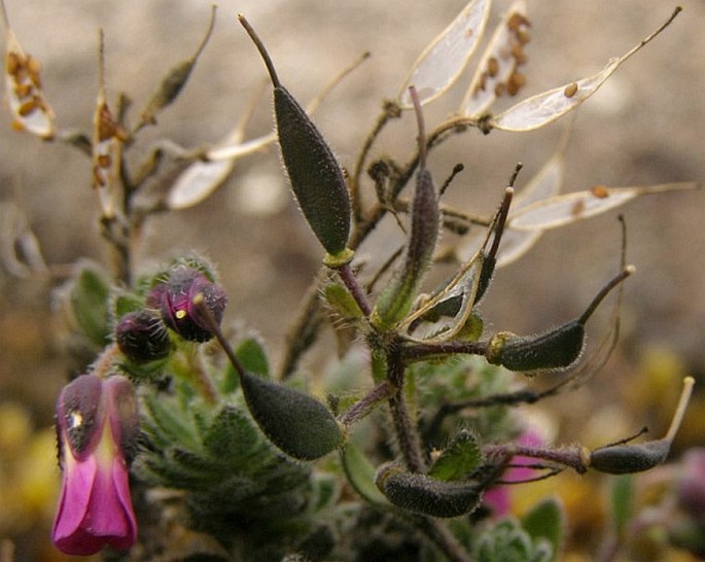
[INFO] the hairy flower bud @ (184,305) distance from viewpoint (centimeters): 12
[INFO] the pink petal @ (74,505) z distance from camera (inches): 5
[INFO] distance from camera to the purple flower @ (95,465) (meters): 0.12
